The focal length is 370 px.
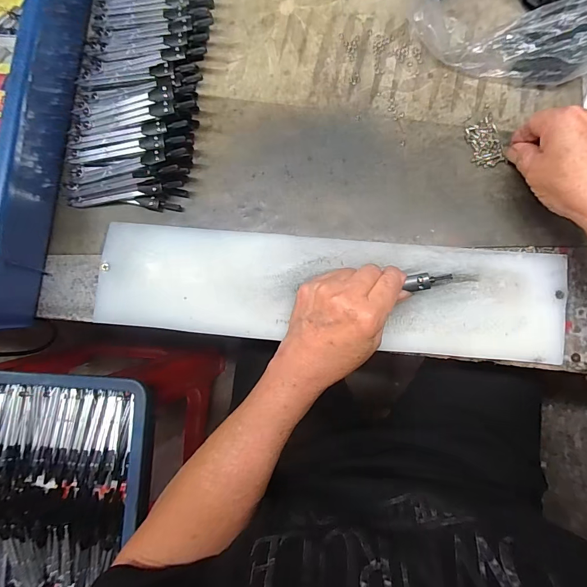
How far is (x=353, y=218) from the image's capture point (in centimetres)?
33.6

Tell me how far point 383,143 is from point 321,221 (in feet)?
0.305

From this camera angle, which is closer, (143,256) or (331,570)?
(331,570)

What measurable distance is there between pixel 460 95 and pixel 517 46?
0.180 feet

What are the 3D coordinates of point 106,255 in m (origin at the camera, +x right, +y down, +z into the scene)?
(-0.170, -0.034, 0.336)

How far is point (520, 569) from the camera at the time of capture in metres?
0.197

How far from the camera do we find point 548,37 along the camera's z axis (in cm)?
30.7

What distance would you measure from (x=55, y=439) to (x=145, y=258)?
0.951 ft

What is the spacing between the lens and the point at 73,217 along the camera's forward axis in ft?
1.132

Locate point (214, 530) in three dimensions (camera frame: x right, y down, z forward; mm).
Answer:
(-57, 171, 267)

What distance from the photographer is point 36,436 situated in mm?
456

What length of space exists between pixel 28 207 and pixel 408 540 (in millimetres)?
383

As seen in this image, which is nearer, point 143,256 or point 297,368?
point 297,368

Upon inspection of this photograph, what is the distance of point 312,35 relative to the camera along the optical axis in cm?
35.5

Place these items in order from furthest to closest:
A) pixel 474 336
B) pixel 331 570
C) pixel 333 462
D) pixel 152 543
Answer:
1. pixel 333 462
2. pixel 474 336
3. pixel 152 543
4. pixel 331 570

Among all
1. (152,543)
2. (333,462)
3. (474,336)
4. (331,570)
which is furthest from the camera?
(333,462)

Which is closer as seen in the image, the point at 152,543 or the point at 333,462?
the point at 152,543

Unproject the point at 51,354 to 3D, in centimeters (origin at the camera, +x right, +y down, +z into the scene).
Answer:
(-58.1, 14.7, 89.0)

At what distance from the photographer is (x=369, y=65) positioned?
349 mm

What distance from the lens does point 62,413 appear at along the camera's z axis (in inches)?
18.17

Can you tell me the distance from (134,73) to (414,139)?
263 millimetres

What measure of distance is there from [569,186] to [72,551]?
603 mm

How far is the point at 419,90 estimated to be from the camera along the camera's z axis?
345 millimetres
